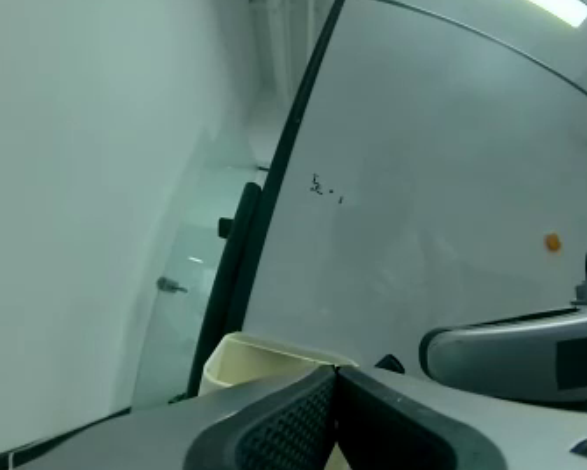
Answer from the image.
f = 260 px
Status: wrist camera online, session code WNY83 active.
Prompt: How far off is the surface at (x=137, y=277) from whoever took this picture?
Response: Maybe 1792 millimeters.

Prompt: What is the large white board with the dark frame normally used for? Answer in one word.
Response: Writing

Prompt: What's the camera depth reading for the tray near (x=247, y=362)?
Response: 223 millimeters, roughly.

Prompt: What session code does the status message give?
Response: The session code is WNY83.

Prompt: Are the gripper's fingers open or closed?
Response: They are closed.

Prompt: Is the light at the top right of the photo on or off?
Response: The light is on.

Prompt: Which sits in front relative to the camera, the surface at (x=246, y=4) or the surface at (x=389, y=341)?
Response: It looks like the surface at (x=389, y=341) is nearer.

